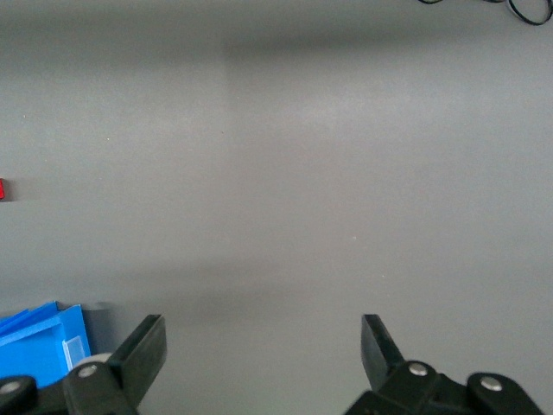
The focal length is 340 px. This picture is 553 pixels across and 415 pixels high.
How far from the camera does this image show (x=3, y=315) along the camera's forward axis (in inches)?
24.23

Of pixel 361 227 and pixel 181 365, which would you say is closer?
pixel 361 227

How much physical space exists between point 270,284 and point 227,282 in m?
0.07

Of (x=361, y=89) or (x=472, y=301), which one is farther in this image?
(x=472, y=301)

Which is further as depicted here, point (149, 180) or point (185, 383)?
point (185, 383)

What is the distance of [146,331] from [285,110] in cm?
47.0

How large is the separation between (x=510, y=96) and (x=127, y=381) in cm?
64.6

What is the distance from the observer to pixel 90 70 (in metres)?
0.55

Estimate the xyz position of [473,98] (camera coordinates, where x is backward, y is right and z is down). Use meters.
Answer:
(-0.537, 0.315, -0.179)

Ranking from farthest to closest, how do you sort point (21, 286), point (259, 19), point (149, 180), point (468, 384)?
point (21, 286) → point (149, 180) → point (259, 19) → point (468, 384)

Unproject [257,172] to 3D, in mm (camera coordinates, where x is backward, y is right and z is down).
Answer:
(-563, -36, -61)

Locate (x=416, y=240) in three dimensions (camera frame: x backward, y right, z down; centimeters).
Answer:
(-57.2, 23.6, 5.5)

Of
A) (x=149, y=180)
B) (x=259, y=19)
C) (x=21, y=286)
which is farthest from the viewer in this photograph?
(x=21, y=286)

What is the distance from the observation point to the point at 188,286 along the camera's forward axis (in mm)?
595

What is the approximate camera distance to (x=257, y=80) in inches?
21.35

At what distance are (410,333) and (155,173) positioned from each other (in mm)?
530

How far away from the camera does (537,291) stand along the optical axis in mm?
580

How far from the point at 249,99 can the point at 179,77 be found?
4.73 inches

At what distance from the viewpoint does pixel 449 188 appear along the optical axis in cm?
55.9

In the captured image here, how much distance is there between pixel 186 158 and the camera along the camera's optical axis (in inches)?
22.15

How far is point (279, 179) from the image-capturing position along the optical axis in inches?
22.19

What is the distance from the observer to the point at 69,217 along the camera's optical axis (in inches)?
23.14

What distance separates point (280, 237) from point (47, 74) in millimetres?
474
